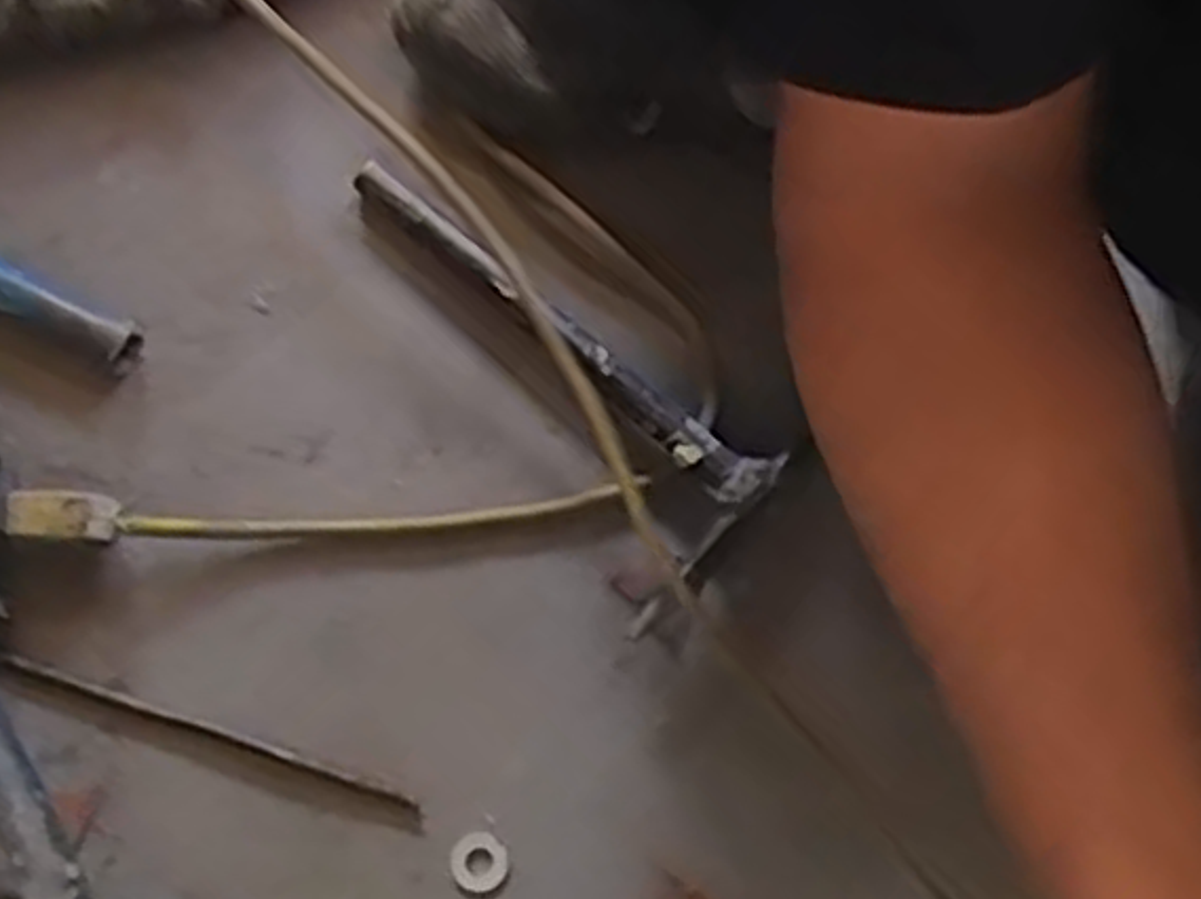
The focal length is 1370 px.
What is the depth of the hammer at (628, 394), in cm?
61.1
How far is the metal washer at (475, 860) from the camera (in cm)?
57.7
